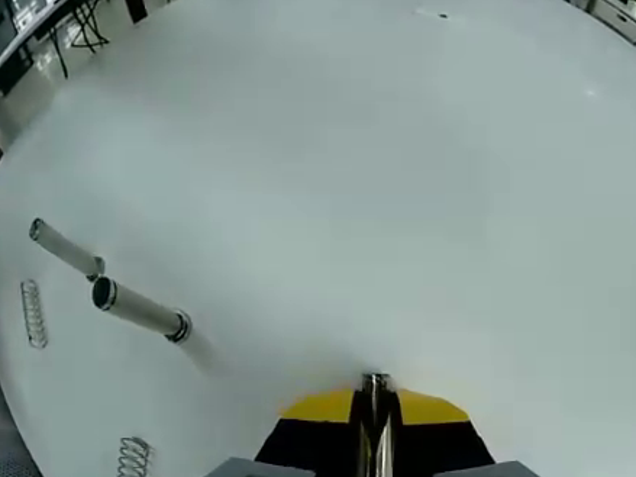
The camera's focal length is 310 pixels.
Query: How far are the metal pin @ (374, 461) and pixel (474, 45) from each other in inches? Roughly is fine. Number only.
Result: 14
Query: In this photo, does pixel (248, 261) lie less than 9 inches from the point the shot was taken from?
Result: Yes.
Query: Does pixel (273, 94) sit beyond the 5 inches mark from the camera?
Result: Yes.
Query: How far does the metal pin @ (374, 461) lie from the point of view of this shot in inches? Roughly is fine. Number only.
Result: 4
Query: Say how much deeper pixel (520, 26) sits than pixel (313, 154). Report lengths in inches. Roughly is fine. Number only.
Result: 4
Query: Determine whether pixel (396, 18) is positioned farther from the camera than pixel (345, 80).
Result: Yes.
